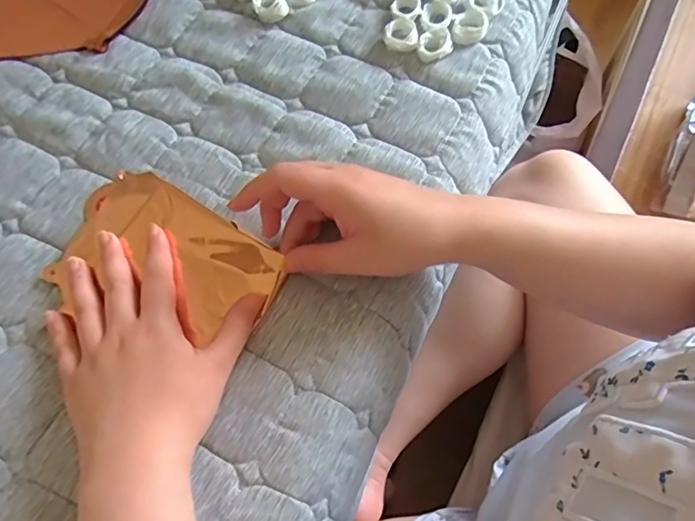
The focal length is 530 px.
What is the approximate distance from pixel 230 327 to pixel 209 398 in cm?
4.9

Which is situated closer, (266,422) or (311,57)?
(266,422)

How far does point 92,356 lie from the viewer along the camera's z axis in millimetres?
355

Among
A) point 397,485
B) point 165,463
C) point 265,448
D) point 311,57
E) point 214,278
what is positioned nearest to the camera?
point 165,463

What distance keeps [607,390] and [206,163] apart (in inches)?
13.23

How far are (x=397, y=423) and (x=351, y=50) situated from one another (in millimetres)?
402

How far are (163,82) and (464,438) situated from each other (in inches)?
30.90

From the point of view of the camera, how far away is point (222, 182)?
1.401 feet

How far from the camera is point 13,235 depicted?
421 mm

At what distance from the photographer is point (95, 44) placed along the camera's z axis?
48.3 cm

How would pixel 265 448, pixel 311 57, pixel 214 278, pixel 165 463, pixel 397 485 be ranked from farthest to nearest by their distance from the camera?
pixel 397 485 → pixel 311 57 → pixel 214 278 → pixel 265 448 → pixel 165 463

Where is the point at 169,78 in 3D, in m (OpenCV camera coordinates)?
(-0.150, -0.154, 0.461)

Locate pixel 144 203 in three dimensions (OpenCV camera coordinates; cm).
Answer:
(-15.3, -4.3, 41.5)

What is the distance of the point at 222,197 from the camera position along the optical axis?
1.385 ft

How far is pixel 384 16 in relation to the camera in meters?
0.47

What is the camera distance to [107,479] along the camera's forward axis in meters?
0.29

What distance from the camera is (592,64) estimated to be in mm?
1040

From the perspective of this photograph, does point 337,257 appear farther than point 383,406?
No

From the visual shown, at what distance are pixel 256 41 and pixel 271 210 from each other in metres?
0.19

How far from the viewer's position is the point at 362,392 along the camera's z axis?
370 millimetres

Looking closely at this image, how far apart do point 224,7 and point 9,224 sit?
0.853 feet

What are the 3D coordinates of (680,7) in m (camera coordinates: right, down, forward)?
(0.578, -0.440, 0.875)

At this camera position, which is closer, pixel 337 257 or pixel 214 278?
pixel 337 257
